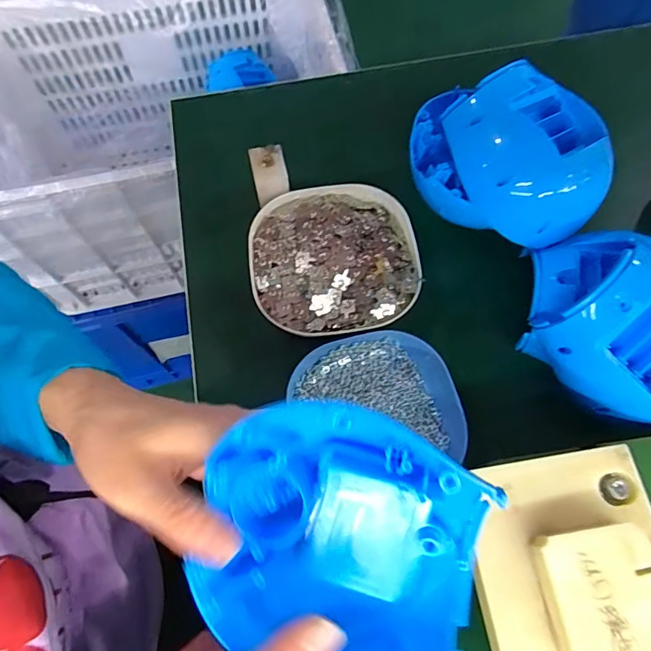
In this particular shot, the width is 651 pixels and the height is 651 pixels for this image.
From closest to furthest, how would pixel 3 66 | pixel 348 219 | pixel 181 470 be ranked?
pixel 181 470, pixel 348 219, pixel 3 66

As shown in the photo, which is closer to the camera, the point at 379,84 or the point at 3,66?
the point at 379,84

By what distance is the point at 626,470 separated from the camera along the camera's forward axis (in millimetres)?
287

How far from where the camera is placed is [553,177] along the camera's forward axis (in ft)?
1.204

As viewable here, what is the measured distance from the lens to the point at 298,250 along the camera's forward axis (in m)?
0.409

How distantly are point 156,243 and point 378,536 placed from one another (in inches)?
22.38

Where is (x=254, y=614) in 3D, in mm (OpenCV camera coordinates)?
(-37, 152, 247)

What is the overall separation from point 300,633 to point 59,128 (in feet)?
3.109

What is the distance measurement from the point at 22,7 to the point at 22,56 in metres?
0.089

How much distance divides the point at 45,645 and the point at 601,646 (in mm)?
296

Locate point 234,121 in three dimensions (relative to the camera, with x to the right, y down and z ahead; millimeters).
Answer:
(-98, -220, 506)

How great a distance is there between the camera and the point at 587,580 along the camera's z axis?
24.7cm

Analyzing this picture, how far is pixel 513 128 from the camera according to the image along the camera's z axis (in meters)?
0.358

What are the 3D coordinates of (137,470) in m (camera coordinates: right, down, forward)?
(-0.091, 0.070, 0.226)

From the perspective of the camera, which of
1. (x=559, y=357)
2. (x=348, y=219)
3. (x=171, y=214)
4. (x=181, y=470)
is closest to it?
(x=181, y=470)

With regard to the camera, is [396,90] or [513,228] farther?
[396,90]

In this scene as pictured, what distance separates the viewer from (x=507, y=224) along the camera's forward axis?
1.241 ft

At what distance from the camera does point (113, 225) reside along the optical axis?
0.631 m

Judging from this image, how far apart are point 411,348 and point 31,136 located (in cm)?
85.1

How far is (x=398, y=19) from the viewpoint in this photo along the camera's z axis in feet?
5.815

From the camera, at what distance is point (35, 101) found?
0.811 metres

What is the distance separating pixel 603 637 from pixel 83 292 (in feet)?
2.655

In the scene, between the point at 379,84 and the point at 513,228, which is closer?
the point at 513,228
